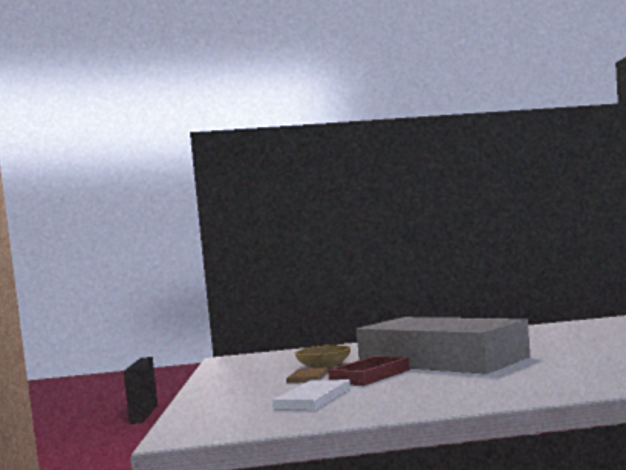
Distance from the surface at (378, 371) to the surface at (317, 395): 14cm
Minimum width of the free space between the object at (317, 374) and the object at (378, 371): 2cm
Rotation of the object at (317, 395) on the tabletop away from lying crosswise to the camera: 64°
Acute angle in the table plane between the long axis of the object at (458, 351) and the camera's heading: 45°
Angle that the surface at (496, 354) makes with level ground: 90°
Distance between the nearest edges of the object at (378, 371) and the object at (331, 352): 5cm
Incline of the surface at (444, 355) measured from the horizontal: 90°
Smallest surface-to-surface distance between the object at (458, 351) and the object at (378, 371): 1cm
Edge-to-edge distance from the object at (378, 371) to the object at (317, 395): 2cm
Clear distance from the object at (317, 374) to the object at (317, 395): 5cm
